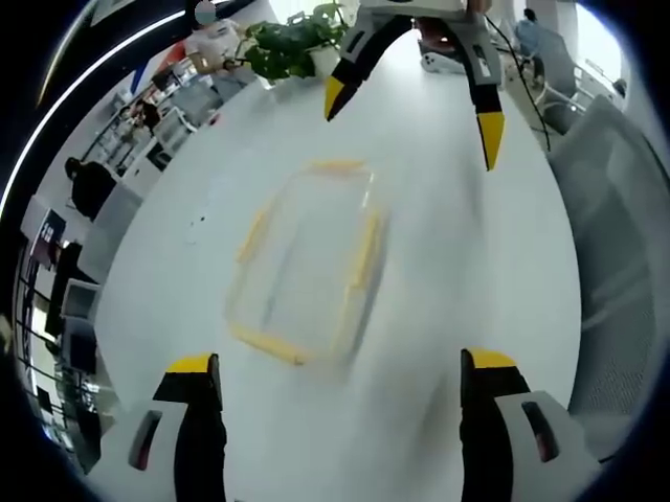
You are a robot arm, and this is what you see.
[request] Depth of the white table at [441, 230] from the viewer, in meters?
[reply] About 0.224 meters.
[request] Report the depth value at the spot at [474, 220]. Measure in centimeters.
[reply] About 21.8 centimeters.
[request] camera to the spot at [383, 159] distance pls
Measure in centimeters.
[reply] About 29.9 centimeters.
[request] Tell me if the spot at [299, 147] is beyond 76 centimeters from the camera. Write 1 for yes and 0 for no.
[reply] 0
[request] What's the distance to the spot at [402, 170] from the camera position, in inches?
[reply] About 11.0 inches.
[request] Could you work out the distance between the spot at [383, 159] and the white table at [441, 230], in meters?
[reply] About 0.142 meters.
